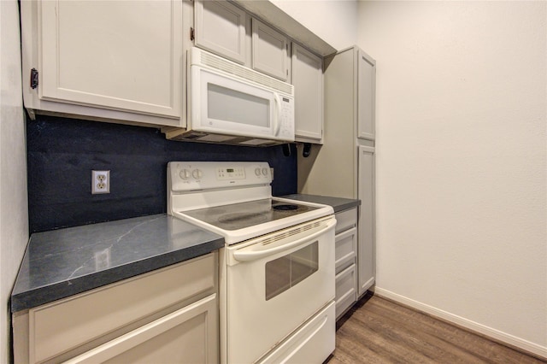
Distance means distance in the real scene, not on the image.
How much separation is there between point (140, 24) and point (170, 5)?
19cm

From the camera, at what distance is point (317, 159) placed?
2059 mm

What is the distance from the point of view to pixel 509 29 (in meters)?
1.52

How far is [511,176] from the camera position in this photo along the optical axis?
1526mm

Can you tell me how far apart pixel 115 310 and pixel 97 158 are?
31.1 inches

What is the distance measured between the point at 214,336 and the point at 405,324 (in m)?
1.56

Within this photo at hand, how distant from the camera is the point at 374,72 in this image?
2.08 meters

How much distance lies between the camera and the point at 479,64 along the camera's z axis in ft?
5.34

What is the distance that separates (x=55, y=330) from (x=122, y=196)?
2.42 ft

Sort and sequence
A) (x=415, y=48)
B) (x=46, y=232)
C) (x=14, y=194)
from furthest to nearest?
(x=415, y=48)
(x=46, y=232)
(x=14, y=194)

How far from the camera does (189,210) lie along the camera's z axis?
1.36 meters

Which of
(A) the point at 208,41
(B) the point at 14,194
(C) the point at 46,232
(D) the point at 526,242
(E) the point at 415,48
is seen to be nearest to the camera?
(B) the point at 14,194

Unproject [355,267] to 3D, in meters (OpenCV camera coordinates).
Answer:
(0.65, 0.67, 1.86)

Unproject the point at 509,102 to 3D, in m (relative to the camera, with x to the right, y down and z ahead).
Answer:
(1.54, -0.52, 1.53)

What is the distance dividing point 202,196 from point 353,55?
1558 millimetres

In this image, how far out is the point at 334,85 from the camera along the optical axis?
76.3 inches

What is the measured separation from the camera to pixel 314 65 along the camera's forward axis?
1.92m

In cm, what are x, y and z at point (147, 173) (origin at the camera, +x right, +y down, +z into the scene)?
(-71, -5, 131)

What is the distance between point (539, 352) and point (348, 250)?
1.26 meters

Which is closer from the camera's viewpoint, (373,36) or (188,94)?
(188,94)

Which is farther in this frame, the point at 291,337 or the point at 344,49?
the point at 344,49

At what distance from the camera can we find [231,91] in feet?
4.17

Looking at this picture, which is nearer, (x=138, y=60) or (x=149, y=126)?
(x=138, y=60)
